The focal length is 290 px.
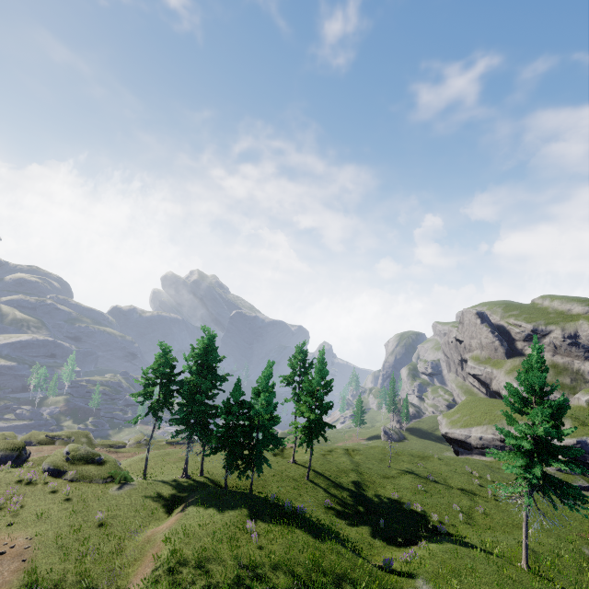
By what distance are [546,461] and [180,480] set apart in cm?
2790

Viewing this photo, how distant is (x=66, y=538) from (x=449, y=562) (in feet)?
77.9

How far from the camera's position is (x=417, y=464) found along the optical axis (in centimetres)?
3784

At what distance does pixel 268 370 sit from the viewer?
84.0 ft

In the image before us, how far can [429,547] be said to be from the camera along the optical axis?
19797 mm

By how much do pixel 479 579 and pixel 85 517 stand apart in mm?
25350

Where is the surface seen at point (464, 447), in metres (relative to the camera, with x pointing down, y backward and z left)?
(26.26, -50.47, -29.10)

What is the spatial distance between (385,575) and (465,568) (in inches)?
235

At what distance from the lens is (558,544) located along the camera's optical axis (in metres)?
24.1

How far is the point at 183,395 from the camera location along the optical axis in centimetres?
2691

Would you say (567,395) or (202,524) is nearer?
(202,524)

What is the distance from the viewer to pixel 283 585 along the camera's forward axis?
14.3 meters

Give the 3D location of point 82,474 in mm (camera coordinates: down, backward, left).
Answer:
(14968, -24500, 17648)

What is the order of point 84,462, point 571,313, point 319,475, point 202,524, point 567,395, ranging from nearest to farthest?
point 202,524
point 84,462
point 319,475
point 567,395
point 571,313

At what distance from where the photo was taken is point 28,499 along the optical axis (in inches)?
846

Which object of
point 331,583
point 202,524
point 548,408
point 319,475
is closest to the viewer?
point 331,583

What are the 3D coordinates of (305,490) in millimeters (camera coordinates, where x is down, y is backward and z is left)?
(18702, -28031, -1007)

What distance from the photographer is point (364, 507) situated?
27.1 metres

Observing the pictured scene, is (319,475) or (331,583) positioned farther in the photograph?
(319,475)

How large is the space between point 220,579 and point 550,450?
21750mm

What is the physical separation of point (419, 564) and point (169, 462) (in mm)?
25885

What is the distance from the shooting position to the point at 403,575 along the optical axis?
55.8 ft

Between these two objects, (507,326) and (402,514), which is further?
(507,326)
